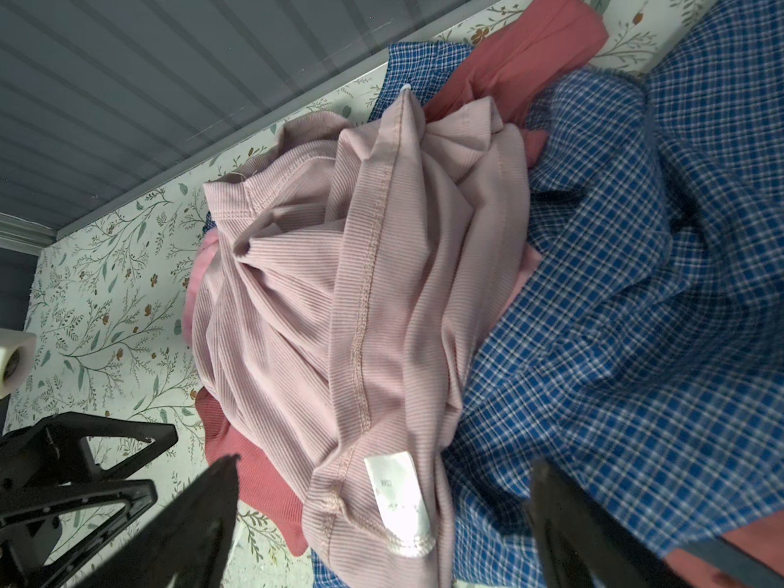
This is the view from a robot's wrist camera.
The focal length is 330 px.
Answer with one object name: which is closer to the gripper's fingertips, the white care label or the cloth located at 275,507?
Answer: The white care label.
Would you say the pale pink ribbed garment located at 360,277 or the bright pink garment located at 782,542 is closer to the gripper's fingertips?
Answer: The pale pink ribbed garment.
